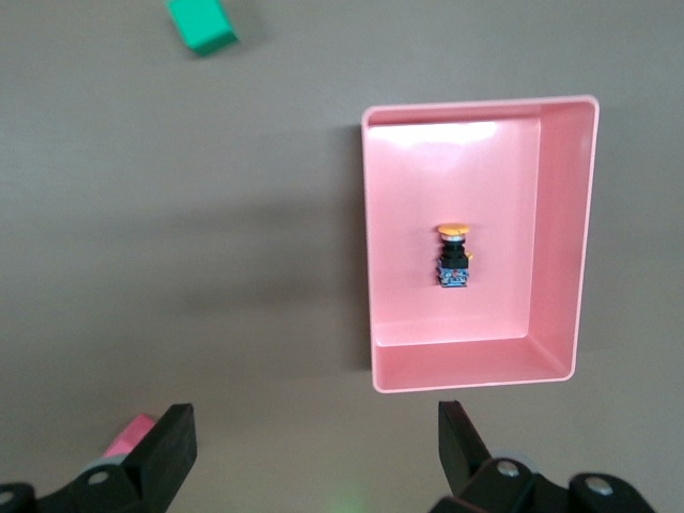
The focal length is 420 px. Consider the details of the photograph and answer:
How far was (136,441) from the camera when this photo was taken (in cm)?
55.6

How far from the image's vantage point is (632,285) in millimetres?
574

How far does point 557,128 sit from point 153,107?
48.7 centimetres

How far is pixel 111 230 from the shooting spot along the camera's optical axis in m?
0.53

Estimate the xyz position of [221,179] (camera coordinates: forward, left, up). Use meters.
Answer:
(0.522, 0.155, 0.100)

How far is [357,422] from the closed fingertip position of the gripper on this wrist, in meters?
0.49

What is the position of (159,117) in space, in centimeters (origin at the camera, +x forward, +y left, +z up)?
(50.2, 22.6, 17.2)

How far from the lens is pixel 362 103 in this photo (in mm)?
506

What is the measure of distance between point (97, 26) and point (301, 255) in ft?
1.18

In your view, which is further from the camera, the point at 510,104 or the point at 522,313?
the point at 522,313

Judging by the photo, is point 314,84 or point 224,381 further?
point 224,381

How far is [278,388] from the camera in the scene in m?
0.60

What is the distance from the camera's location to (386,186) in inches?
20.86

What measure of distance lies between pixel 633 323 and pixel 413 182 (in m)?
0.38

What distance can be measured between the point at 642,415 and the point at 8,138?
0.96 metres

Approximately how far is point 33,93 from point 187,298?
1.002ft

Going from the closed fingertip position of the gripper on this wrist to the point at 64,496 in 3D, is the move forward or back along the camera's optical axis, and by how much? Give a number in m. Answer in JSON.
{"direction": "back", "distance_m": 0.064}

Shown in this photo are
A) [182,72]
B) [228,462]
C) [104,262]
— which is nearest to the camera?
[182,72]

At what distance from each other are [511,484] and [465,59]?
1.663 ft

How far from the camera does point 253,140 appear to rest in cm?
51.3

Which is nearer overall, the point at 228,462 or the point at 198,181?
the point at 198,181

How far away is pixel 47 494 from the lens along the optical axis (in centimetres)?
62.4

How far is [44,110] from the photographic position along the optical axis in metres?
0.49

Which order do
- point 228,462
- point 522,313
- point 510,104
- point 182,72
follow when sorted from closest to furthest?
point 510,104 < point 182,72 < point 522,313 < point 228,462

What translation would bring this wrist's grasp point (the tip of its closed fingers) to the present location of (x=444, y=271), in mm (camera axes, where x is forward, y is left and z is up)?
(364, -138, 42)

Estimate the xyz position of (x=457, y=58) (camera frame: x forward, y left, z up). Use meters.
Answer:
(0.496, -0.137, 0.241)

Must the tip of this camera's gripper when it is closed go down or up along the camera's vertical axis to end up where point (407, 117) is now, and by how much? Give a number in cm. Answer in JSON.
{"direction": "up", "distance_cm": 22.1}
